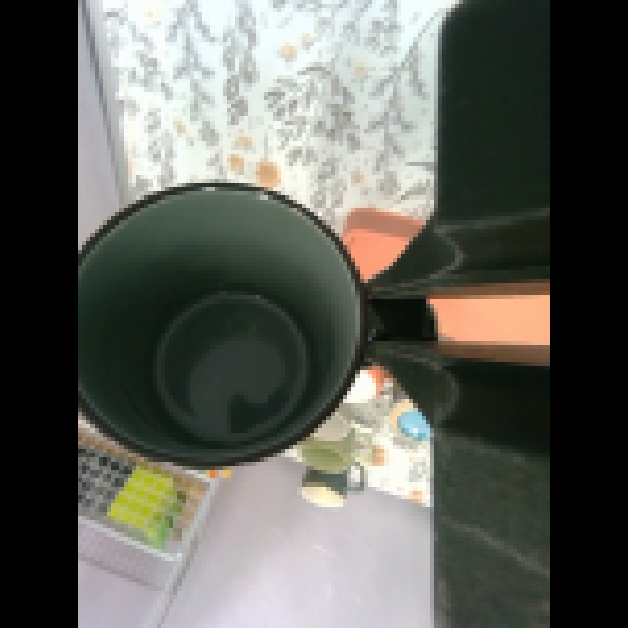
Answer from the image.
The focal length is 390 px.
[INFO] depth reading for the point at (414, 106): 34.6 centimeters
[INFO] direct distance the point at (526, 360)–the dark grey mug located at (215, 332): 13.5 centimeters
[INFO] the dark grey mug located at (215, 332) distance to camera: 17.3 centimeters
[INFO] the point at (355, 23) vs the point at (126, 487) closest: the point at (355, 23)
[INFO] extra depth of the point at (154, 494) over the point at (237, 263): 23.3 centimeters
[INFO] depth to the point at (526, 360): 6.6 centimeters
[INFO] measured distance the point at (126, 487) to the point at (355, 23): 48.0 centimeters
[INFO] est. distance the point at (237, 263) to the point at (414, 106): 27.8 centimeters
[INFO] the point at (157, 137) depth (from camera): 43.2 centimeters
